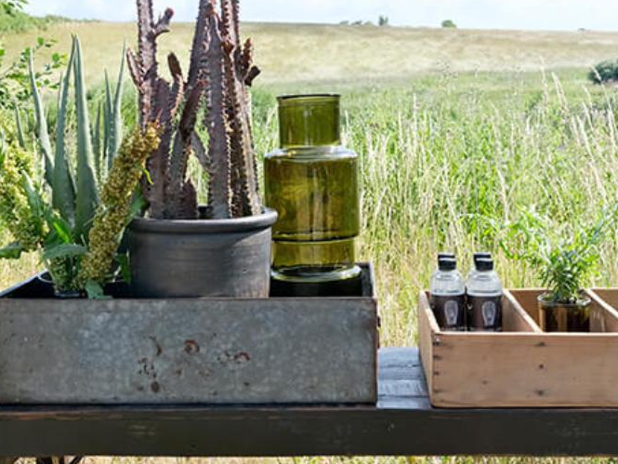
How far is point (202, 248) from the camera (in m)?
1.564
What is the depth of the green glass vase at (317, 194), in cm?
173.9
